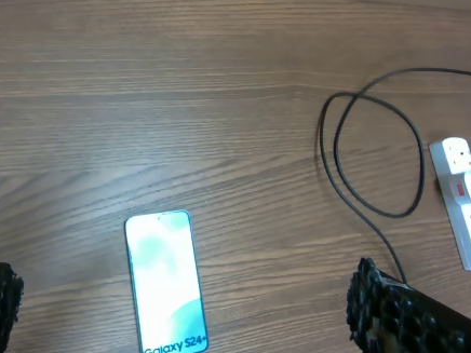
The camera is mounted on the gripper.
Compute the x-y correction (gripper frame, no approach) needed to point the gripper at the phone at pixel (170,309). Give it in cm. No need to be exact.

Shift 2 cm left and 25 cm down.

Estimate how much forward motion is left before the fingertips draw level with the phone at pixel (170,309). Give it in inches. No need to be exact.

Roughly 8 in.

